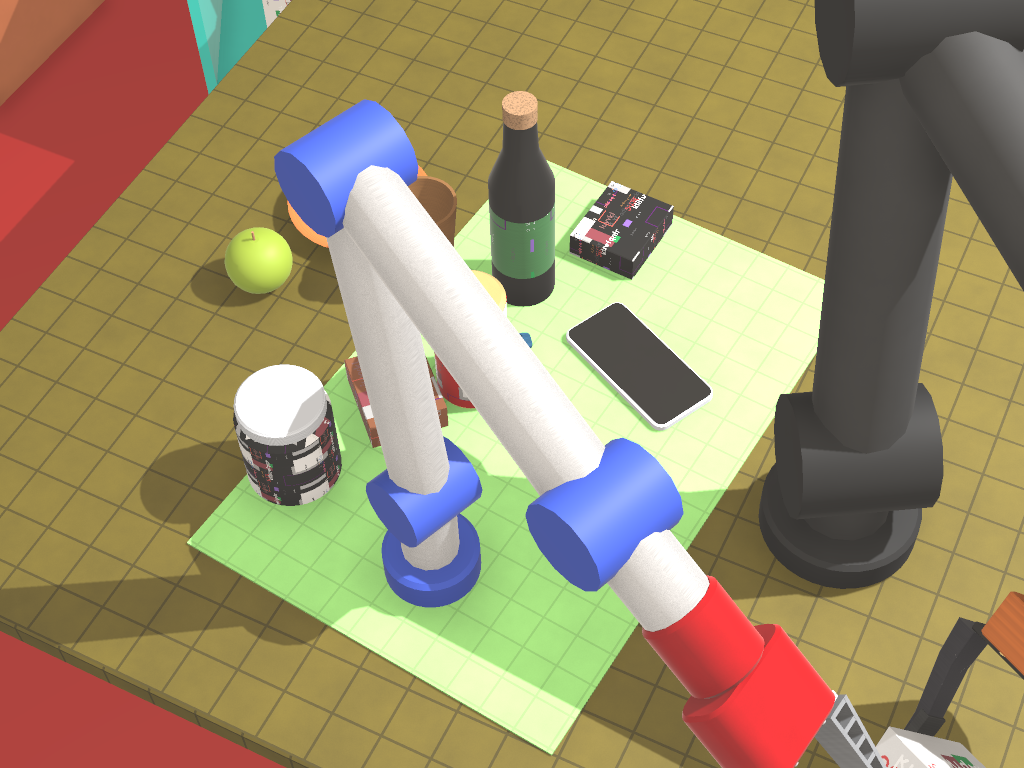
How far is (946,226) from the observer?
5.097 ft

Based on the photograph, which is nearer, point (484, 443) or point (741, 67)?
point (484, 443)

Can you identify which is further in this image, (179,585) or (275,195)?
(275,195)

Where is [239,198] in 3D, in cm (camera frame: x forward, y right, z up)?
(159.7, -27.6, 18.8)

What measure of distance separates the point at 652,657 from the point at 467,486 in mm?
212

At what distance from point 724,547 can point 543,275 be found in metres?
0.315

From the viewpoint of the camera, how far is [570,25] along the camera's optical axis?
1.748 metres

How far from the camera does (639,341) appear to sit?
1.460m

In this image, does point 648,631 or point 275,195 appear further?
point 275,195

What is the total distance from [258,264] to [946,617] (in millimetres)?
690

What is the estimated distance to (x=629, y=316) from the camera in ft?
4.850

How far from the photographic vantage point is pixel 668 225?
1548mm

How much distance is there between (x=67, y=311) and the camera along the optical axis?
151.0 cm

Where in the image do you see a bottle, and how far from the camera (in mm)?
[522, 207], 1391 mm

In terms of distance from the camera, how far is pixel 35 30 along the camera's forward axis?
307.6cm

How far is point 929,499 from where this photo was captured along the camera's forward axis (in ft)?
4.054

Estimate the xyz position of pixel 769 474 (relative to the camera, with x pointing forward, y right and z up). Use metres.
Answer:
(1.341, 0.219, -0.077)

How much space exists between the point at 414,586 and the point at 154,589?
225mm

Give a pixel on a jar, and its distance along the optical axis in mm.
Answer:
[287, 435], 1286 mm
